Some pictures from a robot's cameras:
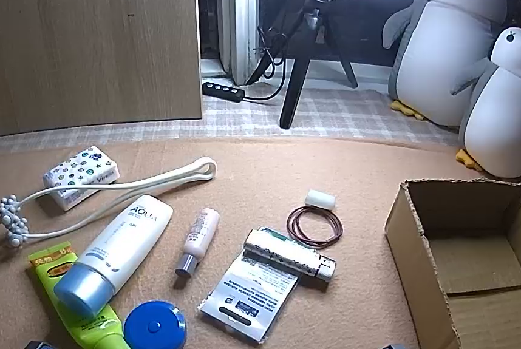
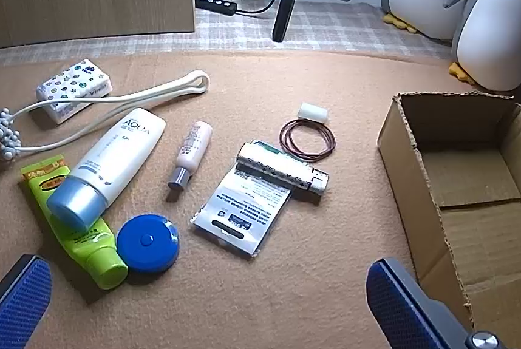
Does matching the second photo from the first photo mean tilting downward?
yes
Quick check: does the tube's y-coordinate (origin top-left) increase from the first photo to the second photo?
no
